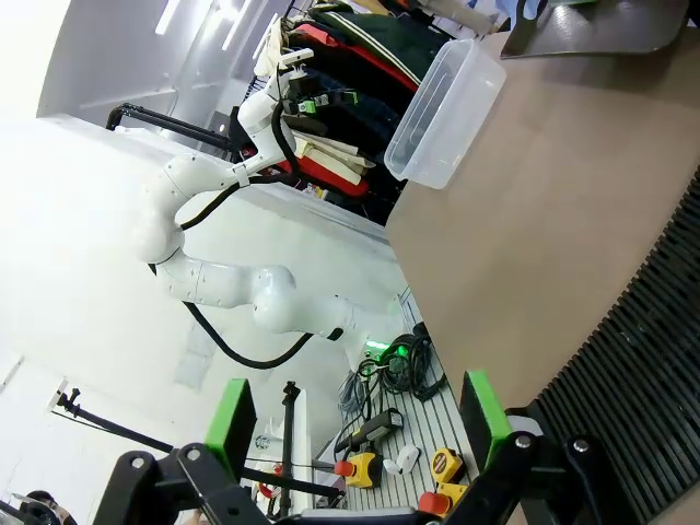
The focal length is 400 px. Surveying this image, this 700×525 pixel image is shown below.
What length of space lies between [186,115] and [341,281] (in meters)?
3.611

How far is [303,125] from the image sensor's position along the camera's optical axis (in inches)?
73.12

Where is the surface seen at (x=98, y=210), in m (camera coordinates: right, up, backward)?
(-1.384, 0.336, -1.848)

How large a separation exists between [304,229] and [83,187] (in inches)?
49.77

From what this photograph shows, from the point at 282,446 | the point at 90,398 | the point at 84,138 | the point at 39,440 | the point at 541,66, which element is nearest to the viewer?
the point at 541,66

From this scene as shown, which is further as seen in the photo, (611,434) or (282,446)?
(282,446)

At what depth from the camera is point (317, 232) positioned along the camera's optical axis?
201.8 centimetres

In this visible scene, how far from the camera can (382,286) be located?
2.193 meters

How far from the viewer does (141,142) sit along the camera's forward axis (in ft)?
6.253

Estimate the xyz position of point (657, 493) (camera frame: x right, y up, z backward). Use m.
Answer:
(0.226, -0.163, -0.192)

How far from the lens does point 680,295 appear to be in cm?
24.6

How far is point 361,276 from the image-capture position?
215.1 centimetres

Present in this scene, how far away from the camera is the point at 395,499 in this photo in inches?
29.22

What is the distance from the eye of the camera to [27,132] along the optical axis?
157.6 centimetres

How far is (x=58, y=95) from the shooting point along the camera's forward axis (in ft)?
5.458

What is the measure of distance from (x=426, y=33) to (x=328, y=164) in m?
0.855

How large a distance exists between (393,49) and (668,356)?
1757 mm

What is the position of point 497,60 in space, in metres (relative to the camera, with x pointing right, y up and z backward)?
(0.327, 0.474, -0.758)

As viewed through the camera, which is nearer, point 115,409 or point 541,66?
point 541,66

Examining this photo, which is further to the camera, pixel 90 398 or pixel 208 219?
pixel 90 398

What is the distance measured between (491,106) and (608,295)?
51.9 centimetres

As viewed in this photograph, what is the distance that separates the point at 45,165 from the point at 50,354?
4.674ft

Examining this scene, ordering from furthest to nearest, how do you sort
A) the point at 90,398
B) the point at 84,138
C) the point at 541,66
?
1. the point at 90,398
2. the point at 84,138
3. the point at 541,66
